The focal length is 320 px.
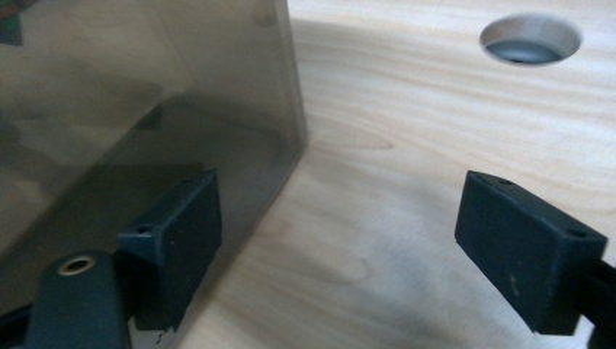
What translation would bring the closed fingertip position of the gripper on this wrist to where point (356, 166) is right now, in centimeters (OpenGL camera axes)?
(1.6, 1.0, -4.5)

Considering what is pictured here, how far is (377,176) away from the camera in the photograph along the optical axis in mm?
151

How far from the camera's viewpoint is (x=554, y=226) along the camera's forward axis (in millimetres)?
65

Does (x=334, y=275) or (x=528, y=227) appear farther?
(x=334, y=275)

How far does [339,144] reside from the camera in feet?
0.55

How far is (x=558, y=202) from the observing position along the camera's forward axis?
126 mm

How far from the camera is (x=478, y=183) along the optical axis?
87mm

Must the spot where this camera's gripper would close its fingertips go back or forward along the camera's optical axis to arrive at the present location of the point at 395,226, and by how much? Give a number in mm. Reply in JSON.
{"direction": "forward", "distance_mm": 23}

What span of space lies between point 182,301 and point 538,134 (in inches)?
6.37

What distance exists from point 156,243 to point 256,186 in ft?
0.31

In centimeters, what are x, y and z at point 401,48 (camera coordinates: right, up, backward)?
(6.0, 8.0, -20.1)

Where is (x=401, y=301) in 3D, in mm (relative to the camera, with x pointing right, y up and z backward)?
(35, -48, -118)

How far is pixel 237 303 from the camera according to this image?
131mm

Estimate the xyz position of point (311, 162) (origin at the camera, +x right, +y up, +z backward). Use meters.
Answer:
(0.002, 0.006, -0.165)

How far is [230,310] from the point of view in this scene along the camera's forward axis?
13.0 cm

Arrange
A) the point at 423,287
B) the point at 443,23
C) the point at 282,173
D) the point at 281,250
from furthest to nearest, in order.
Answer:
the point at 443,23
the point at 282,173
the point at 281,250
the point at 423,287

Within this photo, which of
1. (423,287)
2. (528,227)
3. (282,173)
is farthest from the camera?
(282,173)

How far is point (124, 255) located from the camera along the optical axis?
6.4cm

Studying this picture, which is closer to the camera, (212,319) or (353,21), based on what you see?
(212,319)

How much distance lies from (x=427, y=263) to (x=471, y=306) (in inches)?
0.79

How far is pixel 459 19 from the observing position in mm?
206

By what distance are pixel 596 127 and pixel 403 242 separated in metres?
0.10

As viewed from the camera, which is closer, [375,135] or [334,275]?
[334,275]

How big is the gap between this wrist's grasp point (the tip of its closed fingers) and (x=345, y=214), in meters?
0.03

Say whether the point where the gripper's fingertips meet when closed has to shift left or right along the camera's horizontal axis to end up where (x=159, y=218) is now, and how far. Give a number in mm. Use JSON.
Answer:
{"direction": "left", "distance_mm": 41}

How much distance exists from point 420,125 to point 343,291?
3.64 inches

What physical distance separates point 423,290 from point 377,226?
0.03 metres
